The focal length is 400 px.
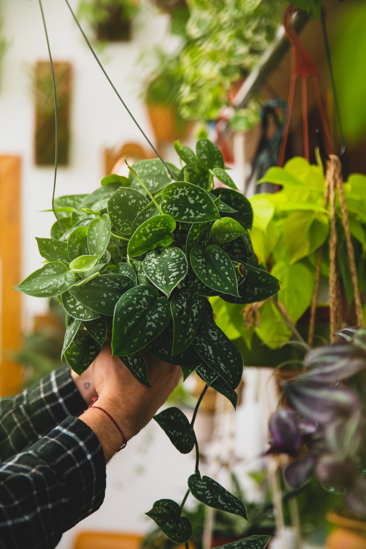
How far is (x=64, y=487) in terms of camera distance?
0.48 m

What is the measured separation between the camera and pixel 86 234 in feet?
1.71

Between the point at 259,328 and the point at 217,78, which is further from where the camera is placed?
the point at 217,78

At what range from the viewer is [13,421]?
0.72 meters

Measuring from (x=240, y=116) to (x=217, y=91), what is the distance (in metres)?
0.25

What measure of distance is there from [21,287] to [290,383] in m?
0.34

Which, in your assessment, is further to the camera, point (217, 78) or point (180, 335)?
point (217, 78)

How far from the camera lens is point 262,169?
1.10m

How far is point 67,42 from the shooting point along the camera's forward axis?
2.43 meters

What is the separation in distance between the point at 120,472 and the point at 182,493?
357 mm

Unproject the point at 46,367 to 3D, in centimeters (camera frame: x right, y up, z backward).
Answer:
(-66, -45, -194)

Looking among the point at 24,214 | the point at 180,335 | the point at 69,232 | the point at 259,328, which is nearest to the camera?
the point at 180,335

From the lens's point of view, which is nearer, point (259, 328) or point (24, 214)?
point (259, 328)

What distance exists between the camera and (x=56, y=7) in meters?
2.41

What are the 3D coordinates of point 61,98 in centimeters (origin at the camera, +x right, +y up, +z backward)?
(-73, 106, -239)

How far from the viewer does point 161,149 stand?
2.35 metres

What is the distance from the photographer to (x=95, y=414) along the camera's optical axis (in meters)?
0.51

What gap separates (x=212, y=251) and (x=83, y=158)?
2.14 metres

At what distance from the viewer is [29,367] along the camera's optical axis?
2115mm

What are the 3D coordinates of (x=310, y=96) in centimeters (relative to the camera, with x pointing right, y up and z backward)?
(40, 57, -127)

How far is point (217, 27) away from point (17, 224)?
60.6 inches

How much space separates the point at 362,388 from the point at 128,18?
269 cm

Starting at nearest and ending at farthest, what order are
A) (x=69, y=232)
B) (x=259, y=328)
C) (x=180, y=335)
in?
(x=180, y=335)
(x=69, y=232)
(x=259, y=328)
